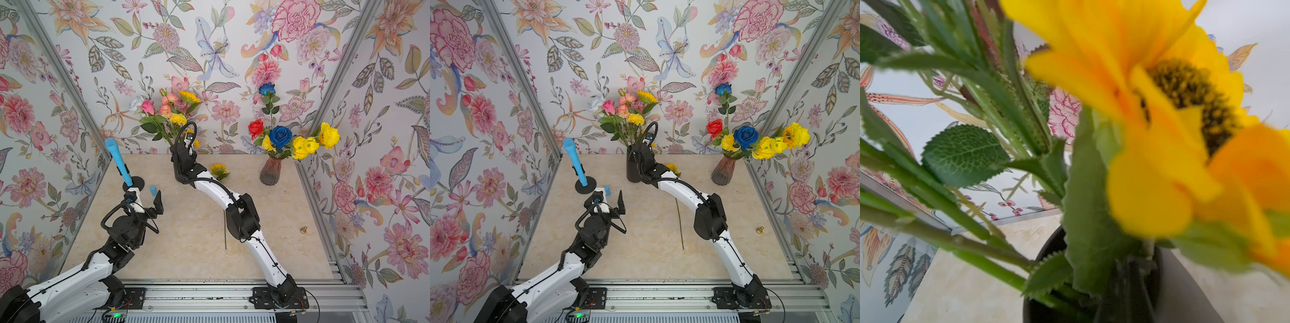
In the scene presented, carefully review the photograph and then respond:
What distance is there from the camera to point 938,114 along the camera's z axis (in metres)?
0.366

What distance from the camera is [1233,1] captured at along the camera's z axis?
0.197 meters

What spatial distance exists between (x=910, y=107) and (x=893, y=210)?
12.28 inches

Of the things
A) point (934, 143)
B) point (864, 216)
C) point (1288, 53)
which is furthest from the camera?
point (1288, 53)

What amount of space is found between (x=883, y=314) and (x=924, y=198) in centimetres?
53.2

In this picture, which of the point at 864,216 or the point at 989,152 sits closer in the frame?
the point at 864,216

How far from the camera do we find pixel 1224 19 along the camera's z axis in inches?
8.22

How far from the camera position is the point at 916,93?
0.348m

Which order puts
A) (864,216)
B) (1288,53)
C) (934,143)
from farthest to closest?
(1288,53) → (934,143) → (864,216)

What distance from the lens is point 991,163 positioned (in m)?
0.124

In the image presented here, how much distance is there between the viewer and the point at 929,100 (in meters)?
0.352

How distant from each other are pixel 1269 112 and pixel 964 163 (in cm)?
31.2

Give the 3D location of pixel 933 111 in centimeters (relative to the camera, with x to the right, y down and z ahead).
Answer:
(-17.4, -6.2, 36.4)

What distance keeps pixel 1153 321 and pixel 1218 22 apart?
0.241 metres

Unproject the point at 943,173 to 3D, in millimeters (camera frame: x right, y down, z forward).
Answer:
(-51, 4, 117)

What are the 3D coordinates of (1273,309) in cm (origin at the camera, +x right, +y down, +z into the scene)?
(19.1, 13.4, 23.2)

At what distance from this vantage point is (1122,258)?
0.096m

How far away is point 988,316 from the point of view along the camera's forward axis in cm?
41.1

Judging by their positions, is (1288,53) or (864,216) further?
(1288,53)

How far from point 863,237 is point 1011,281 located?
1.708 feet

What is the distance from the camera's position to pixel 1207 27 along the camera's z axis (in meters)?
0.217

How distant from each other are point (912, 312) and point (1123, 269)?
52.0cm

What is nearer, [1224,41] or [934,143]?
[934,143]
